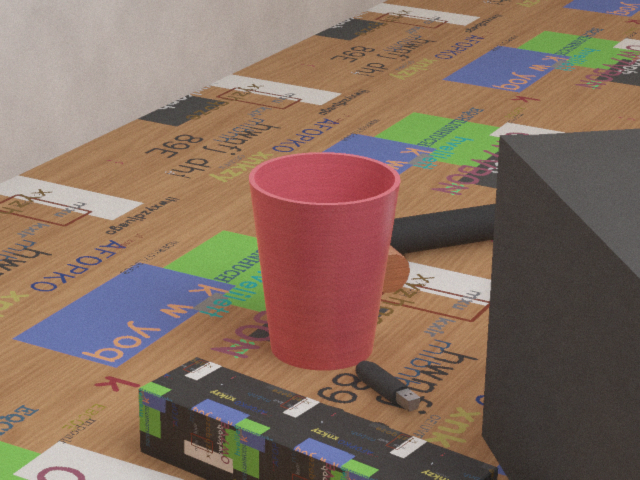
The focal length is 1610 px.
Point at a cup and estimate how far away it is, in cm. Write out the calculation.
Location: (323, 253)
Edges: (324, 152), (324, 370)
Size in the image = 370 - 152 = 218 px
True size: about 13.0 cm
Depth = focal length * true size / size in the image = 1610 * 13.0 / 218 = 96.0 cm
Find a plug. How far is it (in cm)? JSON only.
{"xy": [387, 385], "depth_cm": 89.0}
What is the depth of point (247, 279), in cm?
104.6
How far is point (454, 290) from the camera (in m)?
1.035
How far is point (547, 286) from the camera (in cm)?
74.2
